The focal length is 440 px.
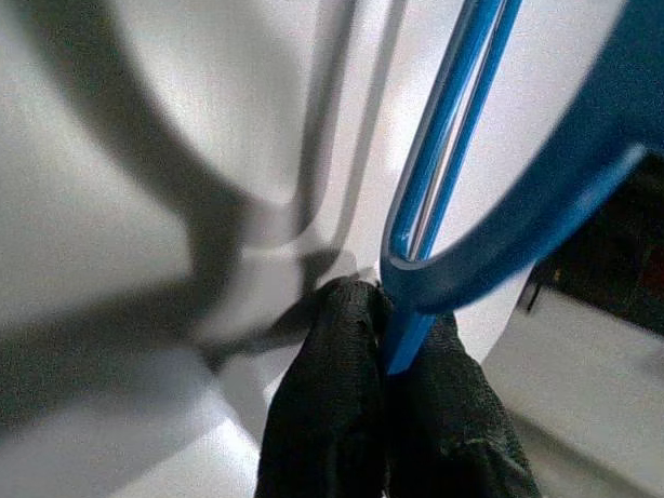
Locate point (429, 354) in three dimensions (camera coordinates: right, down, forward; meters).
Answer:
(0.014, 0.015, 0.063)

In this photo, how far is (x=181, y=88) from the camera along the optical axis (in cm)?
5.9

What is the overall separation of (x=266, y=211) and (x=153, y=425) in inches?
1.69

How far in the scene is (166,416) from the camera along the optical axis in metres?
0.08

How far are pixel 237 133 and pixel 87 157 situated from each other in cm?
2.2

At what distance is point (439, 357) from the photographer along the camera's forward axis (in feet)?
0.21

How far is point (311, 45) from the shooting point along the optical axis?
7.3 centimetres

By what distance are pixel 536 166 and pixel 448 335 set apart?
30 mm

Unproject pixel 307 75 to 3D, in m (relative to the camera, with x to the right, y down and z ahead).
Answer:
(-0.004, -0.030, 0.074)

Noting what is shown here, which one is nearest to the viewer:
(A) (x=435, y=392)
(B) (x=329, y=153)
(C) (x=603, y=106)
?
(C) (x=603, y=106)

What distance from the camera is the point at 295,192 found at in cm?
8.2

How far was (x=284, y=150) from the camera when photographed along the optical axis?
7.7 centimetres

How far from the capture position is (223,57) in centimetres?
6.1

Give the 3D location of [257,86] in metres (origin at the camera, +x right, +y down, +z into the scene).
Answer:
(-0.011, -0.025, 0.067)

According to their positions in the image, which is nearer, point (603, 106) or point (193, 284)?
point (603, 106)

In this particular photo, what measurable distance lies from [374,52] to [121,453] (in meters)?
0.09

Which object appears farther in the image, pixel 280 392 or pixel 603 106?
pixel 280 392

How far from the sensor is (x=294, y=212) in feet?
0.28

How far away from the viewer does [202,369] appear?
80mm

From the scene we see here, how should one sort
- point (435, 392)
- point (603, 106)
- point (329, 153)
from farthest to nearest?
point (329, 153)
point (435, 392)
point (603, 106)

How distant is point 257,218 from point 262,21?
1.21 inches

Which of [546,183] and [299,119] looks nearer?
[546,183]

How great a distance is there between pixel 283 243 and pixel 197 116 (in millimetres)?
31
